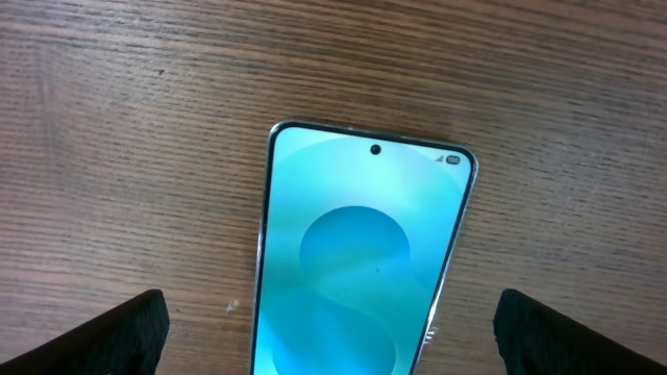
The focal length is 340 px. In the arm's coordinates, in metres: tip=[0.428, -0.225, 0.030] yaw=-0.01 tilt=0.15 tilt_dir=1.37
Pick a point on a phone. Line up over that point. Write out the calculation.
Phone: at (367, 189)
Going straight down, the gripper lands at: (329, 255)
Gap right in the image: about 0.013 m
Gap up in the image: about 0.025 m
Image right, in the arm's axes = (cos(yaw), sin(yaw)) = (cos(-0.01), sin(-0.01)) = (1.000, -0.010)
Image up, in the arm's axes = (-sin(yaw), cos(yaw)) = (0.010, 1.000)
Move = gap right * image right + gap up * image up = 0.013 * (1.000, -0.010) + 0.025 * (0.010, 1.000) = (0.013, 0.025) m
Goal = tip + move = (0.428, -0.225) + (0.013, 0.025) = (0.441, -0.200) m
Length of the move = sqrt(0.013^2 + 0.025^2) = 0.028 m
Lined up before moving (within 0.02 m)? 0.028 >= 0.02, so no
